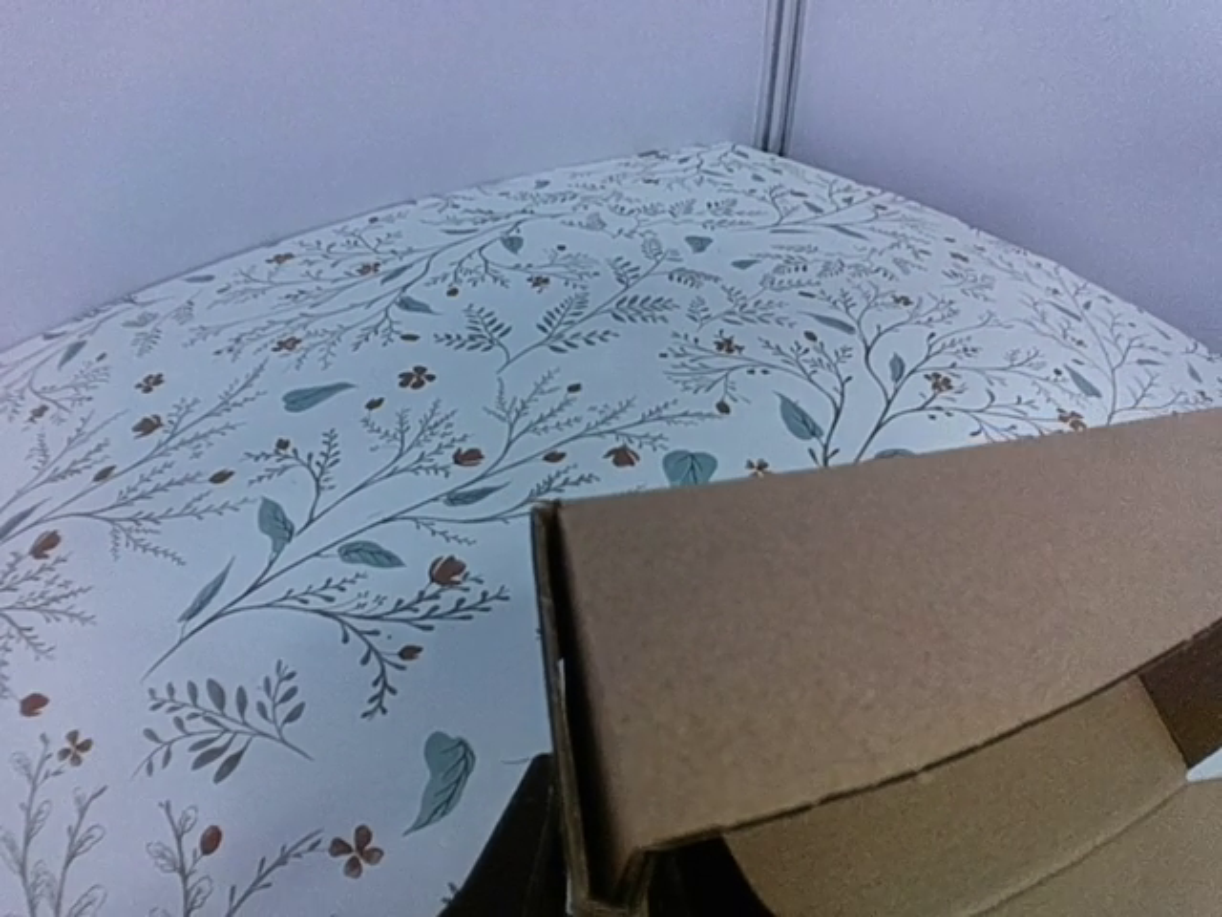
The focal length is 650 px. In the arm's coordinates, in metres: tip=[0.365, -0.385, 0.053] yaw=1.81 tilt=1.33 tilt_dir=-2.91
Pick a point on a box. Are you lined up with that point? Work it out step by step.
Box: at (923, 679)
Going straight down, the gripper lands at: (607, 785)
Gap right in the picture ≈ 0.030 m
Gap up in the picture ≈ -0.009 m (as if seen from straight overhead; perspective puts the point's pixel above the landing spot)
Picture right, in the arm's axes = (cos(yaw), sin(yaw)) = (cos(1.81), sin(1.81)) = (-0.237, 0.972)
Picture up, in the arm's axes = (-sin(yaw), cos(yaw)) = (-0.972, -0.237)
Move = gap right × picture right + gap up × picture up = 0.030 × (-0.237, 0.972) + (-0.009) × (-0.972, -0.237) = (0.002, 0.031) m
Target = tip + move = (0.365, -0.385) + (0.002, 0.031) = (0.367, -0.354) m
Length of the move = √(0.002² + 0.031²) = 0.031 m
Lined up (within 0.02 m)? 0.031 ≥ 0.02, so no
